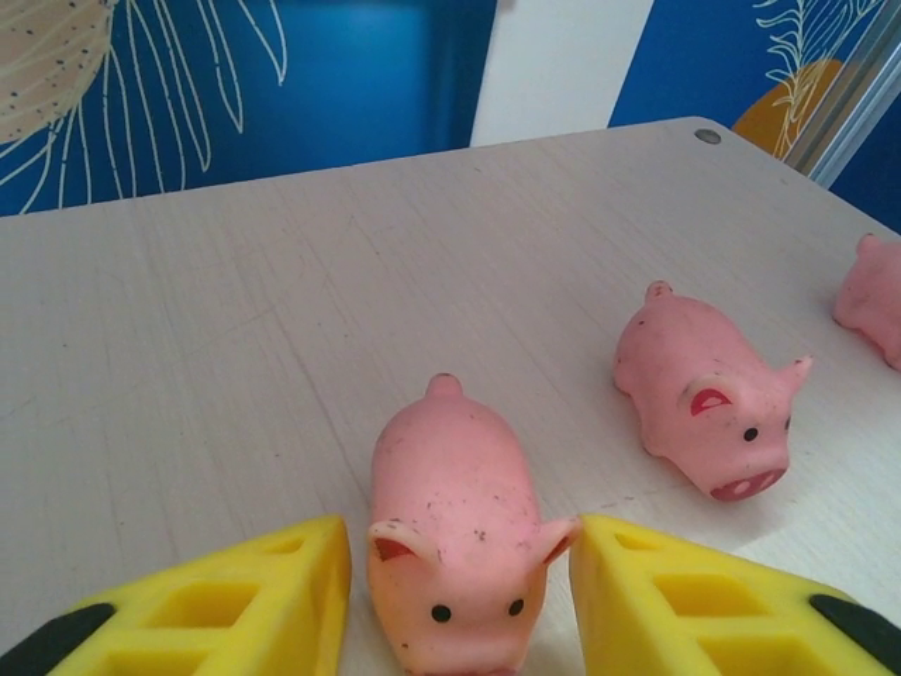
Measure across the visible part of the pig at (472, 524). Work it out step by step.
Actual size ≈ 3.1 cm
Endpoints: (370, 524), (580, 524)
Apparent size = 580 − 370 = 210 px
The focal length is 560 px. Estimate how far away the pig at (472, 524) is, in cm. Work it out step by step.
Depth = focal length × actual size ÷ apparent size = 560 × 3.1 ÷ 210 = 8.3 cm
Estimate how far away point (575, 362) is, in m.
0.145
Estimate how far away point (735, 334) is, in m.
0.123
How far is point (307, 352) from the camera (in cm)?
13.5
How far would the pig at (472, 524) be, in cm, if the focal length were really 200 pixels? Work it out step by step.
Depth = focal length × actual size ÷ apparent size = 200 × 3.1 ÷ 210 = 3.0 cm
